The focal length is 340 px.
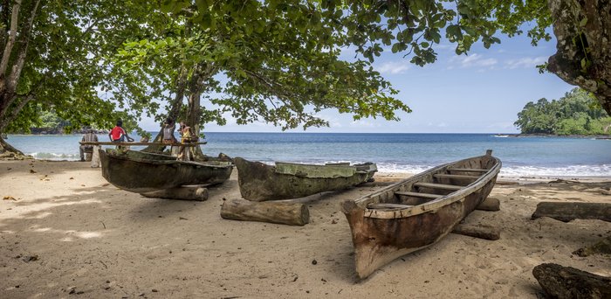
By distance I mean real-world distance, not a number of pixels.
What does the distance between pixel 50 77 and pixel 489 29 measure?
16389 millimetres

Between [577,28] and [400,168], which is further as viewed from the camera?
[400,168]

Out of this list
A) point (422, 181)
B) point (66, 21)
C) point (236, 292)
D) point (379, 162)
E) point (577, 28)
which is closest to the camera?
point (577, 28)

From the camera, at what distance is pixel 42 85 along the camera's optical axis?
1391cm

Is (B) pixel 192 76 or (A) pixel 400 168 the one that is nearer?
(B) pixel 192 76

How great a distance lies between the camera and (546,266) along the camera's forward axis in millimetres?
3826

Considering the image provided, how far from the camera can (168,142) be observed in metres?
13.1

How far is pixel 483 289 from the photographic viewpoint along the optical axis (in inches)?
158

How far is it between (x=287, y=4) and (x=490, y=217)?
5.82 metres

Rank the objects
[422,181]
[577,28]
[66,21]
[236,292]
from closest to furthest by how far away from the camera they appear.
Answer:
[577,28] → [236,292] → [422,181] → [66,21]

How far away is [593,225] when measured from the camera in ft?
20.3

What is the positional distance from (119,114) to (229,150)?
3976 cm

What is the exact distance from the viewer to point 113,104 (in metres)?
15.4

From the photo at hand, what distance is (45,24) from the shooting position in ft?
44.6

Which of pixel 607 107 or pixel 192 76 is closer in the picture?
pixel 607 107

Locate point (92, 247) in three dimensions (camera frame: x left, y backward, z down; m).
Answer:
(3.69, -5.82, 1.70)

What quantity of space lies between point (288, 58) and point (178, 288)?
19.3 ft

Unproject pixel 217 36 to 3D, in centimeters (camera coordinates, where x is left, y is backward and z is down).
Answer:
(235, -898, -303)

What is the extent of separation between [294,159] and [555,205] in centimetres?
3466

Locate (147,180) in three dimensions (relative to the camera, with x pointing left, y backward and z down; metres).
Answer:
(3.48, -7.41, 0.68)

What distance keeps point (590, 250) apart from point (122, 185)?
329 inches

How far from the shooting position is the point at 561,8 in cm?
366

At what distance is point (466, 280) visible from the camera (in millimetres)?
4246
